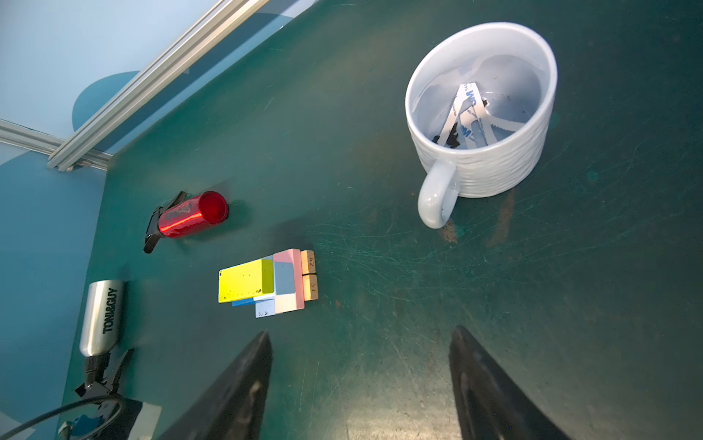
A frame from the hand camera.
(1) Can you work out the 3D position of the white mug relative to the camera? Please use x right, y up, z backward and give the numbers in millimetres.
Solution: (110, 103, -187)
